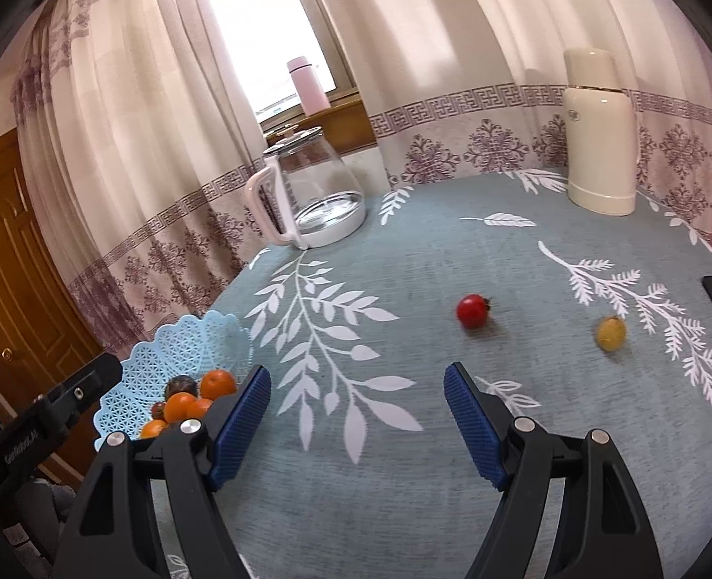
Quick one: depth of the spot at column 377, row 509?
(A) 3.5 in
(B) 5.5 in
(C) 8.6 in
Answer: (B)
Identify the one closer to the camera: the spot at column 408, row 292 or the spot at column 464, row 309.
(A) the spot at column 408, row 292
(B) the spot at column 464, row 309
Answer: (B)
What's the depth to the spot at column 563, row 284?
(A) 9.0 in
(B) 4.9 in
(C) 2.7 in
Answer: (A)
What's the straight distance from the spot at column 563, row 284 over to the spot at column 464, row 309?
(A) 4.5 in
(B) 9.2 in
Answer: (A)
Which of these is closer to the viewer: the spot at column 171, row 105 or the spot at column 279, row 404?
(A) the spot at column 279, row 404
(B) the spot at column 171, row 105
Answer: (A)
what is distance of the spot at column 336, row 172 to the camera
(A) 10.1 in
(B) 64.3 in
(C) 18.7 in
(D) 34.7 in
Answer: (C)
